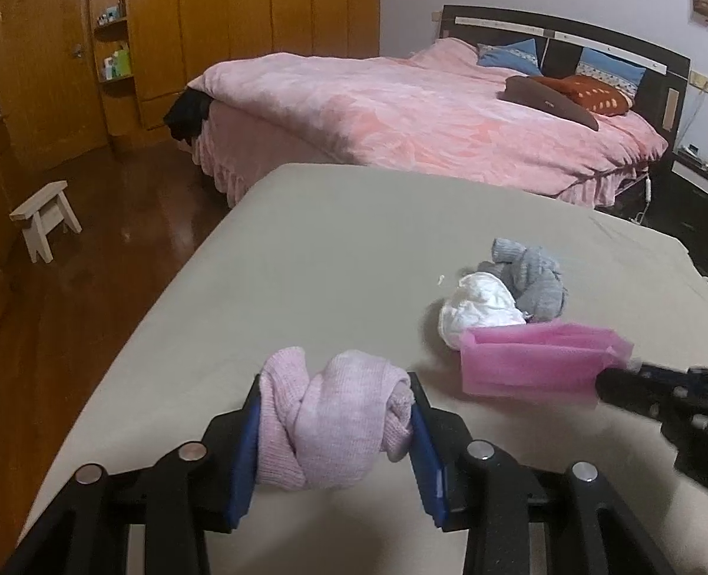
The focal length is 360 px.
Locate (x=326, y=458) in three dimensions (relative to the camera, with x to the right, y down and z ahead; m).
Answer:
(-0.007, 0.046, 0.090)

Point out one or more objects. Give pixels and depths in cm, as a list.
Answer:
- rolled pink sock (328, 417): 9.3 cm

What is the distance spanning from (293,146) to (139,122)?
239.7cm

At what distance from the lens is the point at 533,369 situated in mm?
159

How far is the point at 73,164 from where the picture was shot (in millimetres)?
2182

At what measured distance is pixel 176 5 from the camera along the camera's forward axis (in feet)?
5.91

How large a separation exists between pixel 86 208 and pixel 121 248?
639 millimetres

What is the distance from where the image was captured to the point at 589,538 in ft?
0.15

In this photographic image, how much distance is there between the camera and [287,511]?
13.8 centimetres

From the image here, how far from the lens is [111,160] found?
2.13 metres

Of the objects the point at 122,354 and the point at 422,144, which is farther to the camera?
the point at 422,144

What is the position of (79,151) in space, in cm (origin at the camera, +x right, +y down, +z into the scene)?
(-237.4, -120.5, 231.2)

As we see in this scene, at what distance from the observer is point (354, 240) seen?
309 millimetres

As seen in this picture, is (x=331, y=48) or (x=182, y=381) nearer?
(x=182, y=381)

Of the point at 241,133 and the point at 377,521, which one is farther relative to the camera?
the point at 241,133

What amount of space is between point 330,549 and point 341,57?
3.53m

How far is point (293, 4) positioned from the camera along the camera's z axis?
230.1cm

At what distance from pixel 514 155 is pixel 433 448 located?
26.79 inches
